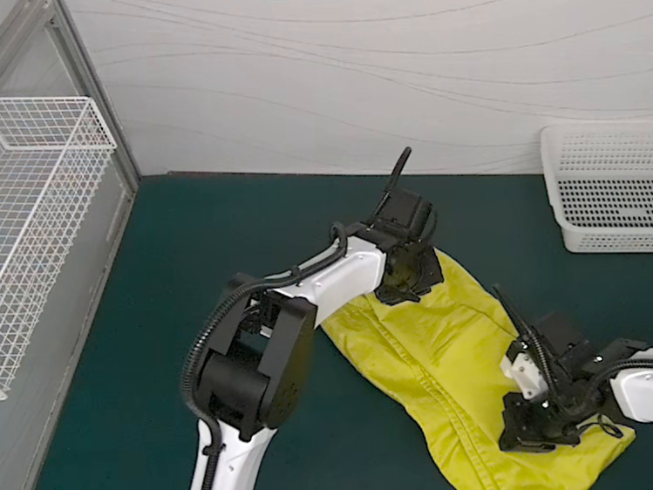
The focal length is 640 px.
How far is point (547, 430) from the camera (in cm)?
78.8
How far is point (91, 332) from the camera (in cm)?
102.5
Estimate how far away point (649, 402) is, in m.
0.61
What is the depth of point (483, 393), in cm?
92.8
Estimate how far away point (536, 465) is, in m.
0.84
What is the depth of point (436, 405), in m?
0.91
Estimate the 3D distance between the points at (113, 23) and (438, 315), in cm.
68.2
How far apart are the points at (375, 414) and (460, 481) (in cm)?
16.3
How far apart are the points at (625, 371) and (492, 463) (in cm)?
30.9
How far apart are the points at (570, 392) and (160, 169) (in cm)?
92.9
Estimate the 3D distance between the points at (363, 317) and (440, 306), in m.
0.12
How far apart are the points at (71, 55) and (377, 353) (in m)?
0.68
